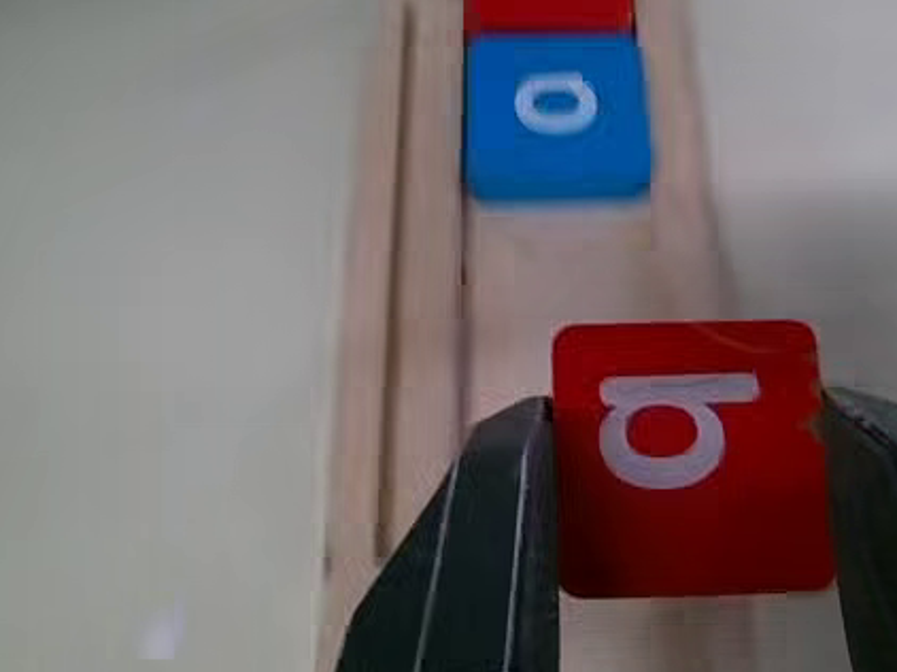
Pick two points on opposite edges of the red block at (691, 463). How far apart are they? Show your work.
Physical size ≈ 3.2 cm
Opposite edges: (686, 324), (697, 593)
Apparent size = √((697 − 686)² + (593 − 324)²) = 269 px
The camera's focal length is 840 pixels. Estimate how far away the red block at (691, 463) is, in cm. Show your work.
Distance from the camera = focal length × physical size / apparent size = 840 × 3.2 / 269 = 10.0 cm
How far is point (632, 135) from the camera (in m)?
0.148
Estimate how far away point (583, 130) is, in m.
0.147
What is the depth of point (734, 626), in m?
0.119
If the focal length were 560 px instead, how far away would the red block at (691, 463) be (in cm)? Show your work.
Distance from the camera = focal length × physical size / apparent size = 560 × 3.2 / 269 = 6.7 cm
